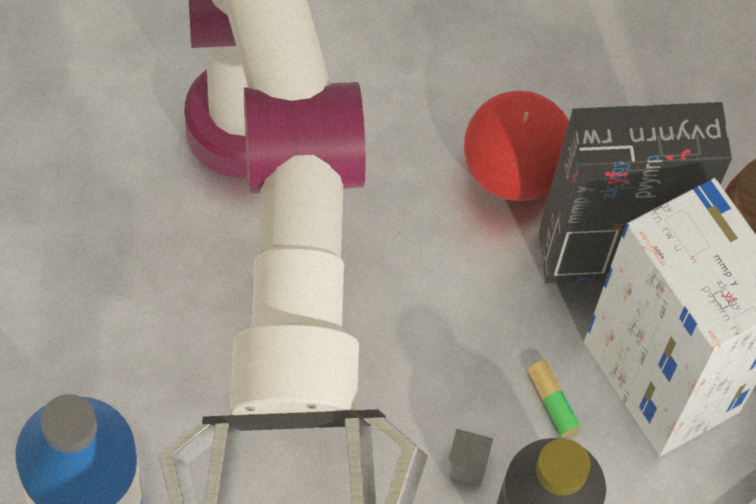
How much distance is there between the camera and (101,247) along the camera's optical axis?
1405 millimetres

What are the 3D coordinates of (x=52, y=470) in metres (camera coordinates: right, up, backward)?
(-0.183, -0.123, -1.189)

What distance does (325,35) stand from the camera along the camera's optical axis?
4.868 ft

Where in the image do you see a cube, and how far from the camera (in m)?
[468, 457], 1.330 m

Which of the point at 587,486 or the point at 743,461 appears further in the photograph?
the point at 743,461

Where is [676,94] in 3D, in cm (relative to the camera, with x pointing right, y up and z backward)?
(20.8, 11.0, -147.8)

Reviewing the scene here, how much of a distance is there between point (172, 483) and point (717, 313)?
1.069 ft

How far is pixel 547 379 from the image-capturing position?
1366 millimetres

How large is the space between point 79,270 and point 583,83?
373 millimetres

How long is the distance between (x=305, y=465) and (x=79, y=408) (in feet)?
0.714

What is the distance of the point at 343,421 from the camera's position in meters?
1.120

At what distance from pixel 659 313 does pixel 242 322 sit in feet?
0.951

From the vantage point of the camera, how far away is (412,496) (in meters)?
1.111

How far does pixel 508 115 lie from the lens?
4.551ft

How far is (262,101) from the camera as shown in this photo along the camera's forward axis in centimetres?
116.0

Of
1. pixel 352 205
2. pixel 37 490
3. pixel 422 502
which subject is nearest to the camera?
pixel 37 490

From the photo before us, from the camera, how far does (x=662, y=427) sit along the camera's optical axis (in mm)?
1332

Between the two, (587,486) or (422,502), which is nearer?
(587,486)
